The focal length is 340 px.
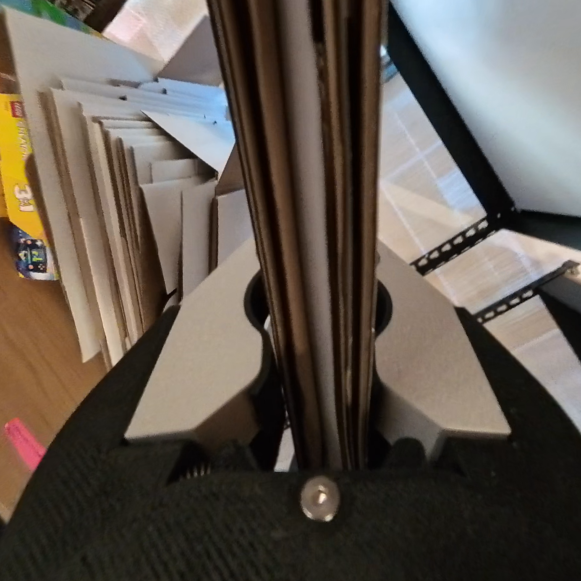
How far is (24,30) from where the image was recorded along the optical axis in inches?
10.72

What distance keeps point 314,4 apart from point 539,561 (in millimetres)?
77

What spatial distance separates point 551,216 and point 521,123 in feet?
0.604

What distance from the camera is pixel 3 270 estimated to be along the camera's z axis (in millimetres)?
402

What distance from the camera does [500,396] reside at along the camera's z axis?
0.067 metres

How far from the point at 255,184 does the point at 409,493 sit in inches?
2.10

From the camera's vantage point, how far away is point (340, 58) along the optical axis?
1.61 inches

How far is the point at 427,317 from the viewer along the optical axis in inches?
3.39

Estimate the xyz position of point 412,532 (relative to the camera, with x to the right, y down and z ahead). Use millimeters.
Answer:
(17, 33, 48)

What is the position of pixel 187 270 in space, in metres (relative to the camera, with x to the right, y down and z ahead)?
(-0.093, -0.022, 0.327)

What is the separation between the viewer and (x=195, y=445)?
2.66 inches

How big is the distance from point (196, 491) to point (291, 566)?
1.7 cm

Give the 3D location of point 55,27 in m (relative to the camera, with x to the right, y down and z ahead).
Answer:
(-0.200, -0.231, 0.297)

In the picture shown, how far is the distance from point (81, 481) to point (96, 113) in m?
0.334

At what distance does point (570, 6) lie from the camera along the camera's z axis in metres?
0.238

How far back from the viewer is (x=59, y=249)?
346mm

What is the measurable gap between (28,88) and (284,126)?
345mm

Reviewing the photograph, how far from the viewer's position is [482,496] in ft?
0.166
